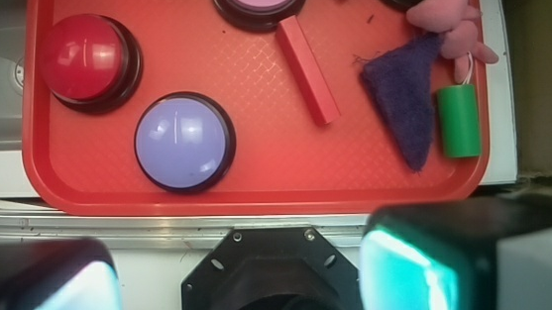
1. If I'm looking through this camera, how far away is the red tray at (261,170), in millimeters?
It's about 287 mm away.
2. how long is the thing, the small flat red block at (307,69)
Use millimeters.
It comes to about 90 mm.
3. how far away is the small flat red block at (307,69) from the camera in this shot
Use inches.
It's about 10.2 in away.
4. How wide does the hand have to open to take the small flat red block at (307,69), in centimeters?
I'd say 2.1 cm.
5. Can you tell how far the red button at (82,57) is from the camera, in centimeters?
25.6 cm or so.
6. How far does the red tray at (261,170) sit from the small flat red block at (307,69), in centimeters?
They're about 9.4 cm apart.
